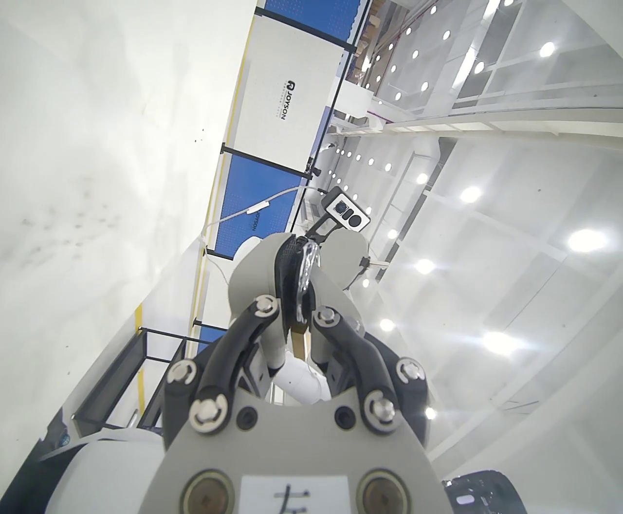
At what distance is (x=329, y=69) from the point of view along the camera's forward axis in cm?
227.1

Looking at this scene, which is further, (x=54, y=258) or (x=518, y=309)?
(x=518, y=309)

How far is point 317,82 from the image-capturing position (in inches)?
91.84

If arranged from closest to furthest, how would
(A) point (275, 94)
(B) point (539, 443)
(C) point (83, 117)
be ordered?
(C) point (83, 117) < (A) point (275, 94) < (B) point (539, 443)

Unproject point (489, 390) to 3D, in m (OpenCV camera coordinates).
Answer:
(4.536, 3.257, 5.372)

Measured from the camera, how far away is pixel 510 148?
5443 millimetres

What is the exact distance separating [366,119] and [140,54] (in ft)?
32.795

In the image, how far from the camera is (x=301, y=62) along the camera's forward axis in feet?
7.352

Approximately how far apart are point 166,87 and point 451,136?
343.30 inches

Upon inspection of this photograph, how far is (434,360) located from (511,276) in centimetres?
297.5

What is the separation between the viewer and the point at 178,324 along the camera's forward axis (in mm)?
3401

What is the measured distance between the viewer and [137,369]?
2032 mm

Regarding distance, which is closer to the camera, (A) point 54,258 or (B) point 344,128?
(A) point 54,258

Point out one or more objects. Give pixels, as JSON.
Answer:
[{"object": "key", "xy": [376, 264]}]

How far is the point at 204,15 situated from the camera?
26.1cm

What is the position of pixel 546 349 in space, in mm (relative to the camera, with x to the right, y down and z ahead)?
(5045, 1920, 4434)

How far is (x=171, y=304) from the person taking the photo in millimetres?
2778

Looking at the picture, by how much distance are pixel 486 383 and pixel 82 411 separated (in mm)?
7511
